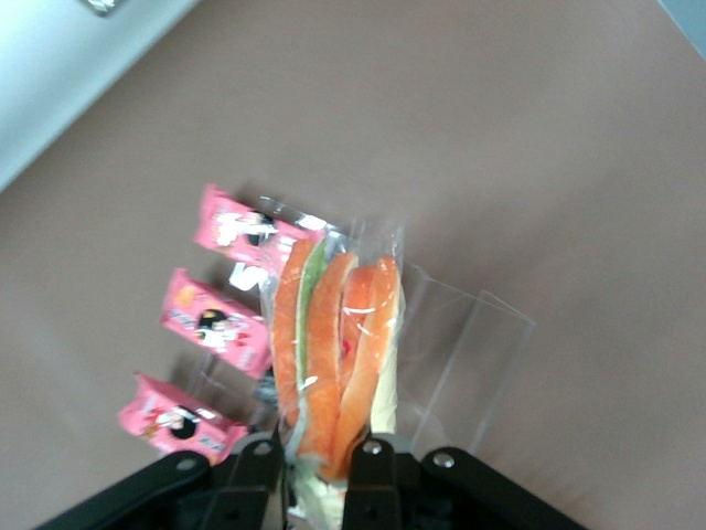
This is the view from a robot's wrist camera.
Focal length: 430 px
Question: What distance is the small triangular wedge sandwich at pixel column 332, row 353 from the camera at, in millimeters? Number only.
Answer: 130

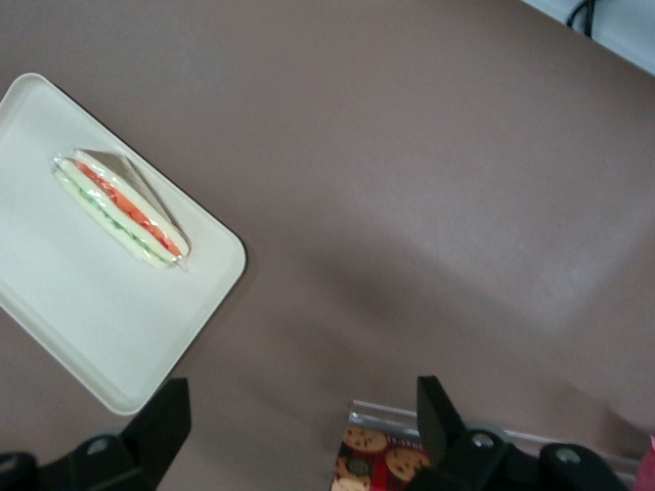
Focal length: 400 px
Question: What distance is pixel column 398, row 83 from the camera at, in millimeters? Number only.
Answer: 416

